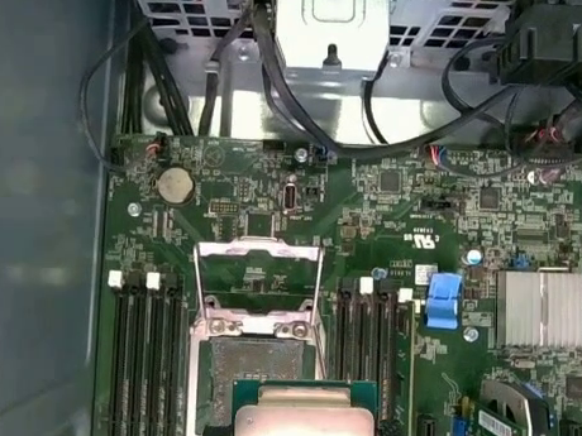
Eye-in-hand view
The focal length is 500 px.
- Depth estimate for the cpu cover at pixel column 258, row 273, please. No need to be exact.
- 284 mm
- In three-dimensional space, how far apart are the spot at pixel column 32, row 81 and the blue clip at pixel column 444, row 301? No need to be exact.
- 230 mm
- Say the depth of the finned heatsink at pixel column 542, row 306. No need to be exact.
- 276 mm
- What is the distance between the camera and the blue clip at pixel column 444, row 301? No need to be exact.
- 282 mm
